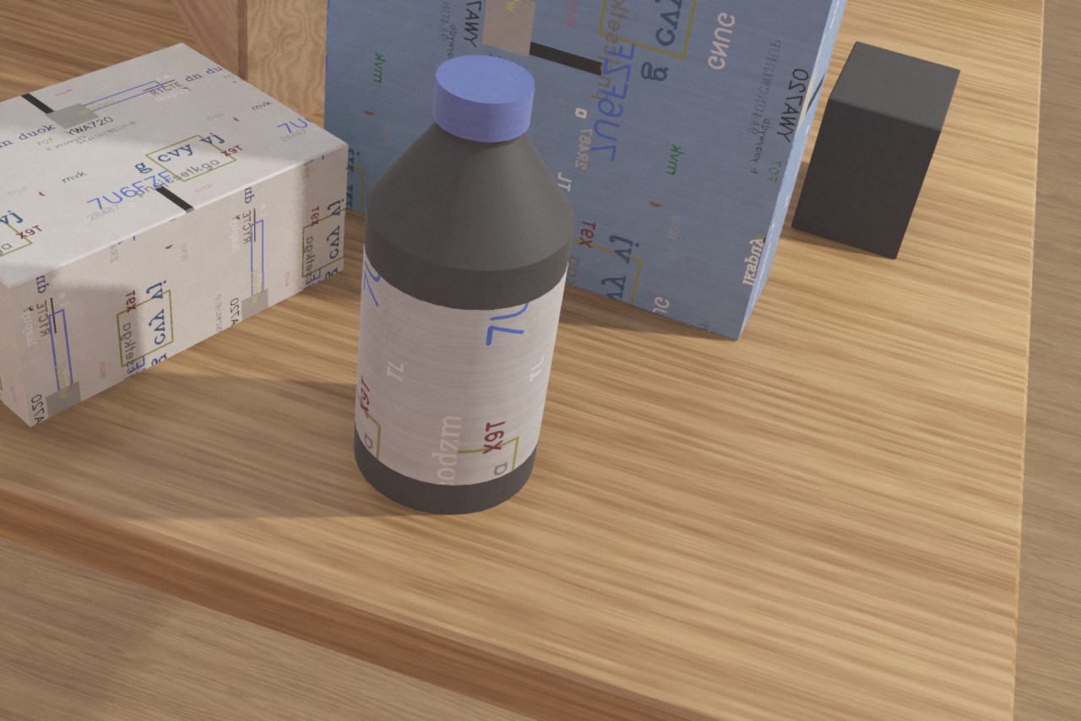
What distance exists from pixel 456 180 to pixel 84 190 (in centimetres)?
16.5

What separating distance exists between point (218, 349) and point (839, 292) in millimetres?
277

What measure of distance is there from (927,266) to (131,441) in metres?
0.37

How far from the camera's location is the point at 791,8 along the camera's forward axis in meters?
0.49

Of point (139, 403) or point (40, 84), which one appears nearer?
point (139, 403)

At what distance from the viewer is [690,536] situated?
489 millimetres

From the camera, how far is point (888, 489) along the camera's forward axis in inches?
20.51

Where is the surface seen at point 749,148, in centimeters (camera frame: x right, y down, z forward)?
(8.1, -8.2, 52.7)

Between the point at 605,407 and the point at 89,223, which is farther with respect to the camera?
the point at 605,407

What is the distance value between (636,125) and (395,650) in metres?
0.23

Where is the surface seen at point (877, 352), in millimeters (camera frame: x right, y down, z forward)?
(146, -3, 588)

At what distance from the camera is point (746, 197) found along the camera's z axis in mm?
540

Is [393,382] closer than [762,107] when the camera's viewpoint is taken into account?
Yes

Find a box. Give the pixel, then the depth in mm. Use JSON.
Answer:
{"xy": [874, 149], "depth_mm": 617}

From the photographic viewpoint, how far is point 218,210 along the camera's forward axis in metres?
0.51

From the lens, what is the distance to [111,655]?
56.65 inches

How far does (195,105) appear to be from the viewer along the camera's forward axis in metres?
0.55

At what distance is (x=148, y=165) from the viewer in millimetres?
514
